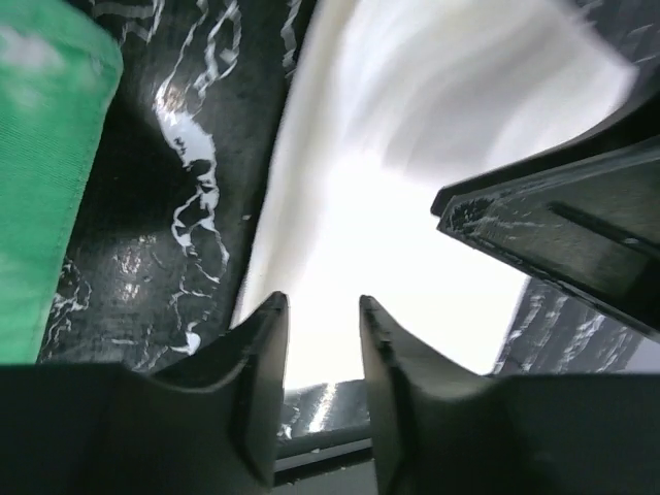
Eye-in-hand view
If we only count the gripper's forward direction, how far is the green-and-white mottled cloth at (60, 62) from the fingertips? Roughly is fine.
3 cm.

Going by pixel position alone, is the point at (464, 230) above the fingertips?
Yes.

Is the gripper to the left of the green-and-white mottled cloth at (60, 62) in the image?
No.

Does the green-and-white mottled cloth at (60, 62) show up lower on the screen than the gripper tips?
No.

